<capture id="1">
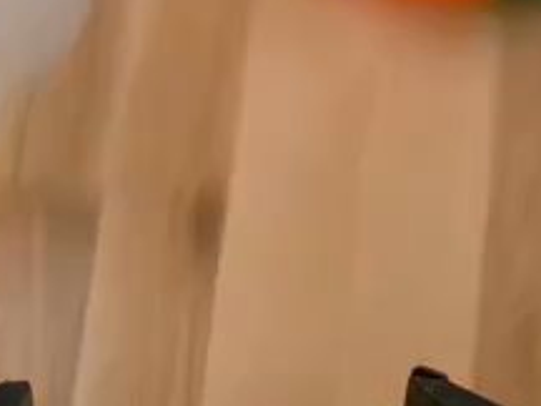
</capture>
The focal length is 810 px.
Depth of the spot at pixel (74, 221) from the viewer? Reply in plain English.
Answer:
The range from the camera to the spot at pixel (74, 221) is 27.8 centimetres.
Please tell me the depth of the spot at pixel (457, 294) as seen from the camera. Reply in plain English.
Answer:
The spot at pixel (457, 294) has a depth from the camera of 28.3 centimetres.
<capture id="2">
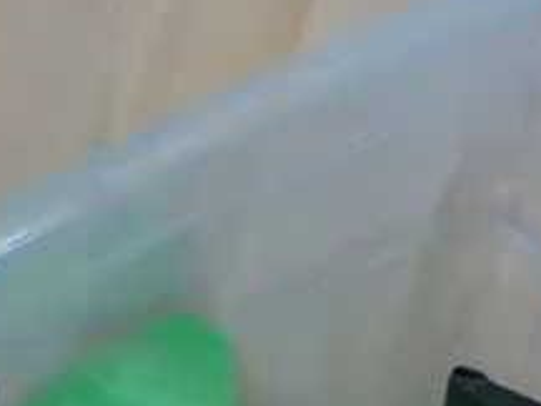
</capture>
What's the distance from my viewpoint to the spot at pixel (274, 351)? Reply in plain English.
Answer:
The spot at pixel (274, 351) sits 19.6 centimetres from the camera.
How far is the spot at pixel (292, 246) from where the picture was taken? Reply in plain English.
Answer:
Measured from the camera, the spot at pixel (292, 246) is 20.4 centimetres away.
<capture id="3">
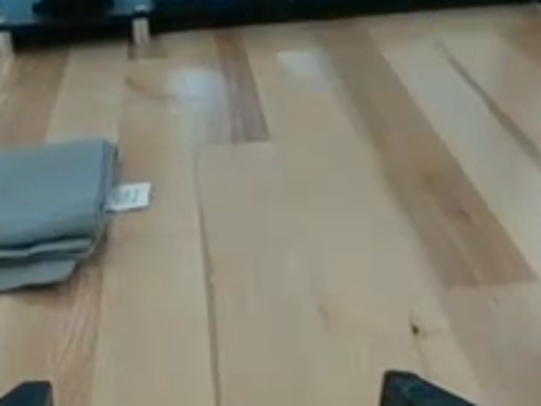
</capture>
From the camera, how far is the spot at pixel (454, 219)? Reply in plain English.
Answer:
The z-distance from the camera to the spot at pixel (454, 219) is 39.5 centimetres.
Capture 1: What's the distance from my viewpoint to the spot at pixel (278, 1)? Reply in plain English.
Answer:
In camera coordinates, the spot at pixel (278, 1) has a depth of 30.0 centimetres.
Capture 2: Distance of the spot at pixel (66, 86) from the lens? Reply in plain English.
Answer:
Seen from the camera, the spot at pixel (66, 86) lies at a depth of 21.1 centimetres.
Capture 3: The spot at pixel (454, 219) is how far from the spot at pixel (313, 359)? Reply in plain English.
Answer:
Taking depth into account, the spot at pixel (313, 359) and the spot at pixel (454, 219) are 12.4 centimetres apart.
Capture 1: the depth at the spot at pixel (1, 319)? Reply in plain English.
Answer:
The camera is separated from the spot at pixel (1, 319) by 26.9 centimetres.
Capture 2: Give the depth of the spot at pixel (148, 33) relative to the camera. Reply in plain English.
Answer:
The spot at pixel (148, 33) has a depth from the camera of 21.7 centimetres.
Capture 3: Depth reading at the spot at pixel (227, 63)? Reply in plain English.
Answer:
The spot at pixel (227, 63) has a depth from the camera of 59.1 centimetres.
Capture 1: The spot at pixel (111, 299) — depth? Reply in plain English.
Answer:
By my estimate, the spot at pixel (111, 299) is 27.4 centimetres from the camera.
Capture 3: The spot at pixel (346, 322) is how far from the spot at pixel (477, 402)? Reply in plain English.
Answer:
Going straight from the spot at pixel (477, 402) to the spot at pixel (346, 322) covers 5.9 centimetres.
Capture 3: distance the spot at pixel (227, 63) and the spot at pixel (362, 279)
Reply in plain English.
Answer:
Measured in 3D, the distance from the spot at pixel (227, 63) to the spot at pixel (362, 279) is 28.3 centimetres.
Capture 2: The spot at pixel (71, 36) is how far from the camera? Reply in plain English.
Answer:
The distance from the camera to the spot at pixel (71, 36) comes out to 21.5 centimetres.
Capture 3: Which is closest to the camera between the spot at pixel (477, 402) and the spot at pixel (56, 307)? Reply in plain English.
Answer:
Comparing the spot at pixel (477, 402) with the spot at pixel (56, 307), the nearer to the camera is the spot at pixel (477, 402).
